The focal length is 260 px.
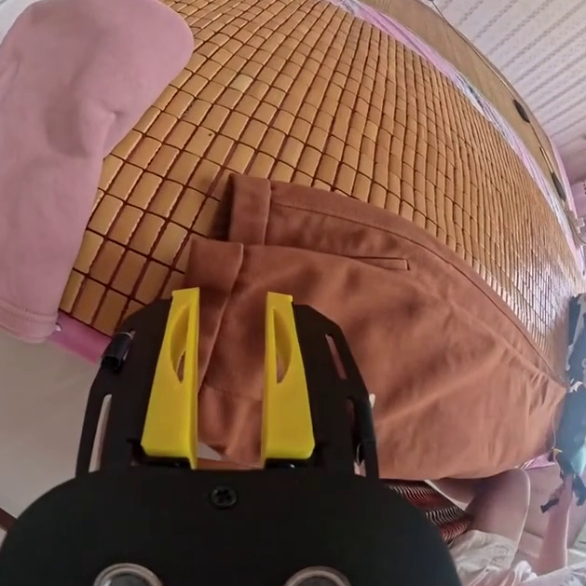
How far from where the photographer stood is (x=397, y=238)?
0.808 ft

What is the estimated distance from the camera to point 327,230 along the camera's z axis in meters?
0.224

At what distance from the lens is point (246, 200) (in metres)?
0.198

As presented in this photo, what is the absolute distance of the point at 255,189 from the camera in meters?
0.201

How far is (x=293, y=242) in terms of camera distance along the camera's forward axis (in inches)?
8.40

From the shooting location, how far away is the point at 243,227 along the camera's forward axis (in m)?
0.196

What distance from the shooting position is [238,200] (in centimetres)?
19.6

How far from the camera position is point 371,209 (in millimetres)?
243

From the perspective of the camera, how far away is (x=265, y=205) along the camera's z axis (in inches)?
7.95
